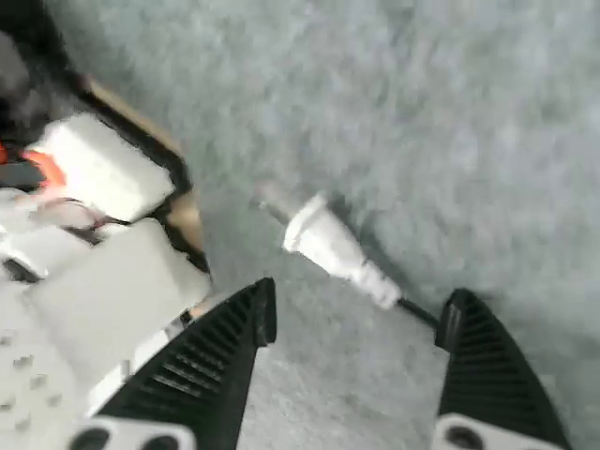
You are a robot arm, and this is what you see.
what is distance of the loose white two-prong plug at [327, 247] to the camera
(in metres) 0.129 m.
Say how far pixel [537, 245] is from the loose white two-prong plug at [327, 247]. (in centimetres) 5.6 cm.
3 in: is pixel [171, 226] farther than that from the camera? Yep.
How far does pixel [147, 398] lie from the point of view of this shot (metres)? 0.084 m.
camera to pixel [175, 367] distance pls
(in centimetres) 9.3 cm.
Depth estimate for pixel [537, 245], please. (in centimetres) 10.6 cm.
